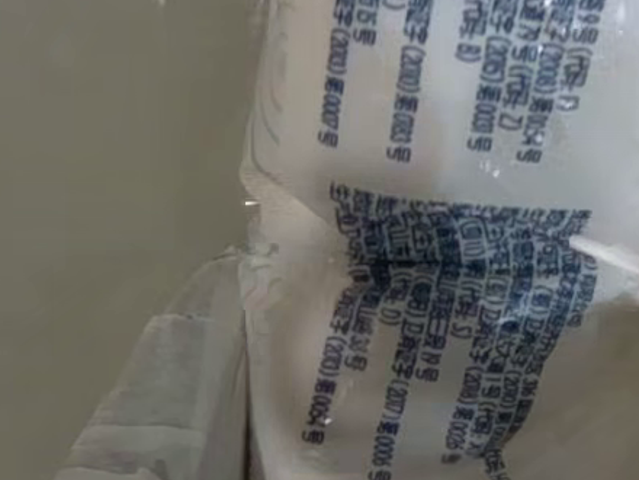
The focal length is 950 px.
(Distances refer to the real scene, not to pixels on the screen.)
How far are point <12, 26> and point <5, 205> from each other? ~2.0 inches
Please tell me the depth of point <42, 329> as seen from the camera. ~11.6 inches
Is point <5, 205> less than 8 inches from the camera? No
